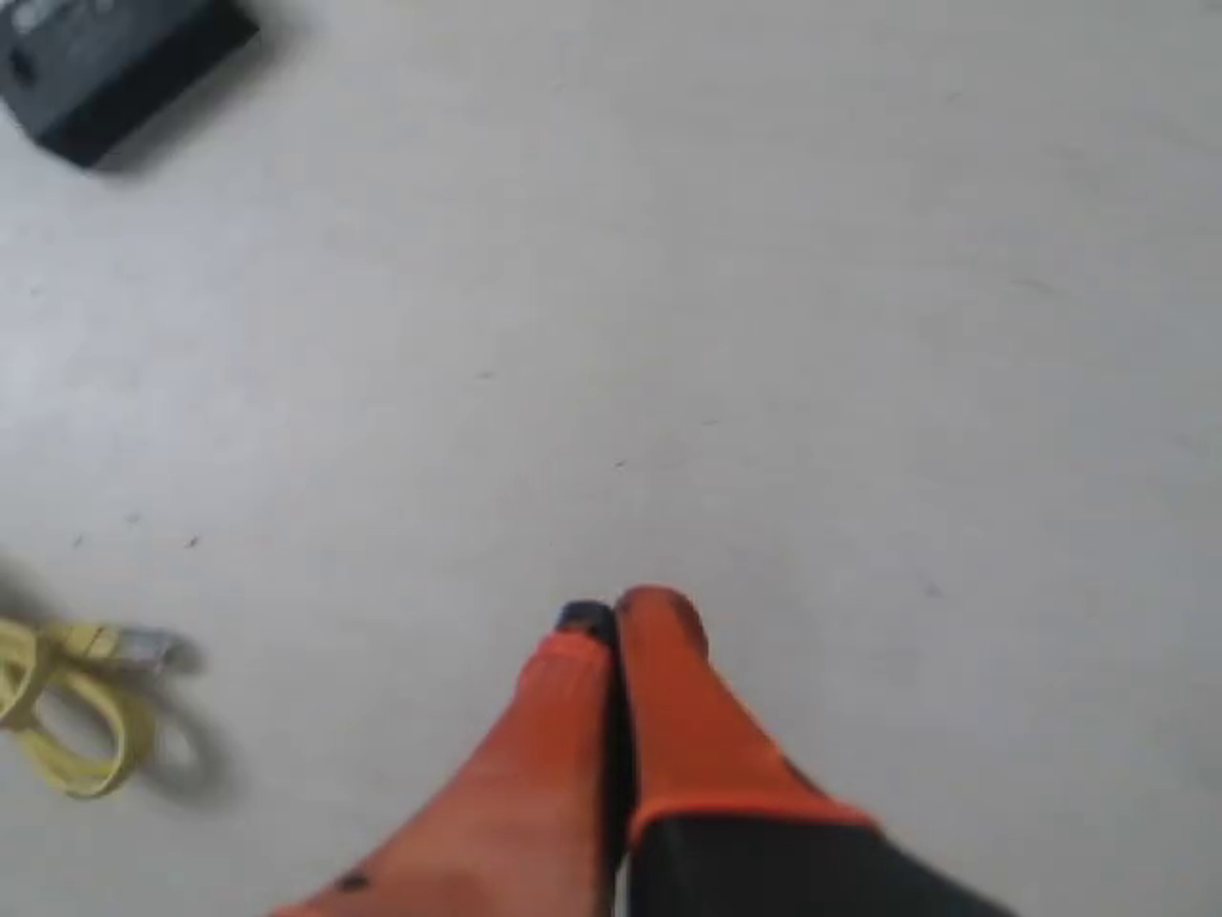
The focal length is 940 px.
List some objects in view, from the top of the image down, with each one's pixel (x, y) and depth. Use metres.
1. black plastic box: [77, 77], 0.314 m
2. yellow ethernet cable: [88, 663], 0.299 m

